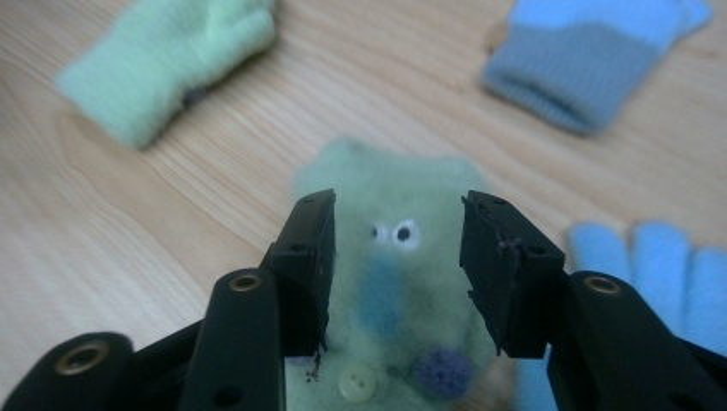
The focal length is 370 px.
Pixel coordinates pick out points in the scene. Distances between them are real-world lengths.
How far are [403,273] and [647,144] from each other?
133 mm

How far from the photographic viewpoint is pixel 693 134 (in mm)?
164

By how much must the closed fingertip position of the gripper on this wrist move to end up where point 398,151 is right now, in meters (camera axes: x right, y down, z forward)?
(0.007, -0.030, 0.052)

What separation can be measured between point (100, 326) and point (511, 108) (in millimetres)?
192

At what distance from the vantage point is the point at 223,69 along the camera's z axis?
168mm

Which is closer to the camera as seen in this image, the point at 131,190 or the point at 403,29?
the point at 131,190

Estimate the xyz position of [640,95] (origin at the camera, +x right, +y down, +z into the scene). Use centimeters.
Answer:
(13.1, -5.2, 17.4)

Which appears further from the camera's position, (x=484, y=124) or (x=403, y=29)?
(x=403, y=29)

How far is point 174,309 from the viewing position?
138mm

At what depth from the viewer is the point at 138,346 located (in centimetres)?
13.2

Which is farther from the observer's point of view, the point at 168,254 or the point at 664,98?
the point at 664,98

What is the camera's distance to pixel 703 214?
147mm

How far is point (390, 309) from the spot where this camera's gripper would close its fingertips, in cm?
2.4

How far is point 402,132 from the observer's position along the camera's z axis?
16.9cm

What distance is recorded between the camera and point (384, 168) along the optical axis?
0.474ft

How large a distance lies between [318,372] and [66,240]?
0.12 meters

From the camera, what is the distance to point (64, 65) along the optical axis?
0.19 meters

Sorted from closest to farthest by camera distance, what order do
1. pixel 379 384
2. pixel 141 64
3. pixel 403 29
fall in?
pixel 379 384 < pixel 141 64 < pixel 403 29

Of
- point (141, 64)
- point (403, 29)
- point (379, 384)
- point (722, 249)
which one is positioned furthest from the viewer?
point (403, 29)

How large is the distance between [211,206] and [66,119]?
3.64 inches

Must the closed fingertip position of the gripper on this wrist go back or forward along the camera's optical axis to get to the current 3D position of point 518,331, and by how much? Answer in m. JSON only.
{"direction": "back", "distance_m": 0.043}

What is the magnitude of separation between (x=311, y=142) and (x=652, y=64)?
0.16 m

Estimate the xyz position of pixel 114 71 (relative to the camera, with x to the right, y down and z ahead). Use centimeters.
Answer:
(-11.1, -6.0, 16.4)

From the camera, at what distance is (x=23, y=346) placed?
5.27 inches

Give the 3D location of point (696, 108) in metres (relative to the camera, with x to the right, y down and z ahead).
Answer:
(0.153, -0.044, 0.170)

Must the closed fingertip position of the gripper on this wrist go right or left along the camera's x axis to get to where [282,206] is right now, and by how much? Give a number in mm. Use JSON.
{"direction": "left", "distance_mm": 42}
